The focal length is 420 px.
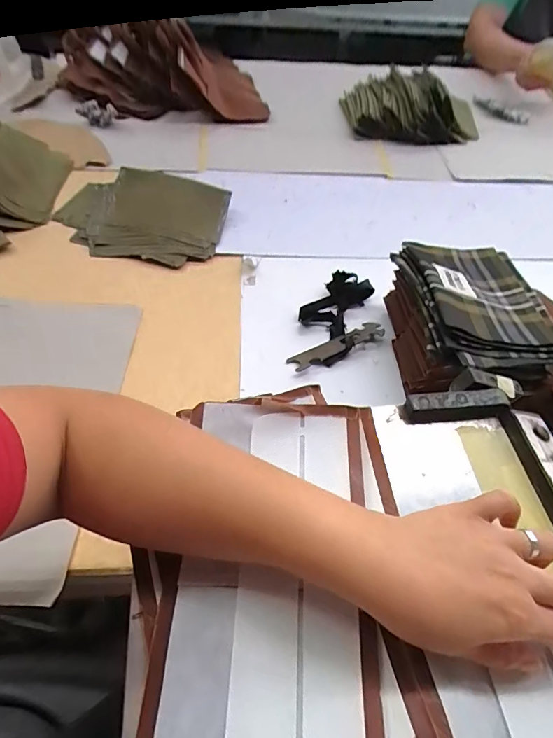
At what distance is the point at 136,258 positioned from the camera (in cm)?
66.7

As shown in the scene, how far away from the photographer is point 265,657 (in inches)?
9.08

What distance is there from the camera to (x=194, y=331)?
567 millimetres

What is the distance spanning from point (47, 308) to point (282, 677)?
558mm

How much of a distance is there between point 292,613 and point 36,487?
166 millimetres

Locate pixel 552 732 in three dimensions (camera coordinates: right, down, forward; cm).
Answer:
(14.6, 19.2, 22.2)

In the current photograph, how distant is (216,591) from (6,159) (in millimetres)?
847

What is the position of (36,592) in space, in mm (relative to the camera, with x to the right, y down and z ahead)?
(-209, 194, 365)

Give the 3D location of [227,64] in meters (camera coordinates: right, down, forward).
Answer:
(-0.101, -0.620, 0.854)

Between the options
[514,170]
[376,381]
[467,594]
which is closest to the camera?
[467,594]

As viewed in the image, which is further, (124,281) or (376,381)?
(124,281)

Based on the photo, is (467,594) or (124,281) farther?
(124,281)

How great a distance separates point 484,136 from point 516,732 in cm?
98.7

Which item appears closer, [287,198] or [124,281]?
[124,281]

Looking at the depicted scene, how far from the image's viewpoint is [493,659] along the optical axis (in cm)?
22.7

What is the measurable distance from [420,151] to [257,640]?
2.897 ft

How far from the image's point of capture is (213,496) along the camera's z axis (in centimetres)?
22.7

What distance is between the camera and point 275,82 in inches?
31.09

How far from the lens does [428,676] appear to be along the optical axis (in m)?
0.225

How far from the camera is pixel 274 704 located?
218 millimetres

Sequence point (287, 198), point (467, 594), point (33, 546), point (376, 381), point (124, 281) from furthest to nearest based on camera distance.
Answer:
point (287, 198) → point (124, 281) → point (376, 381) → point (33, 546) → point (467, 594)

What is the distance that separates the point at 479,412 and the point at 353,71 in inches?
32.35

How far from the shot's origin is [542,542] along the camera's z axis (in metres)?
0.235
